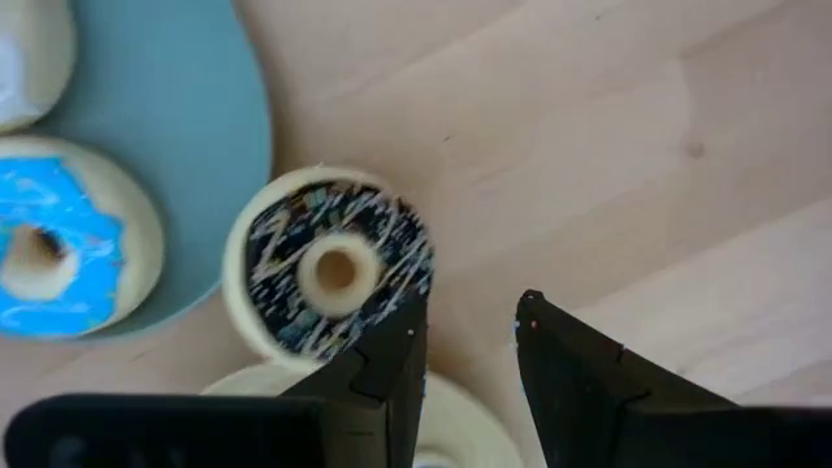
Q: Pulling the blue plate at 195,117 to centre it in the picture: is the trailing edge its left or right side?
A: left
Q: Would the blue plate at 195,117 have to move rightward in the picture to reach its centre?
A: yes
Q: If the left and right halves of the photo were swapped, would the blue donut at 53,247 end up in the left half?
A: no
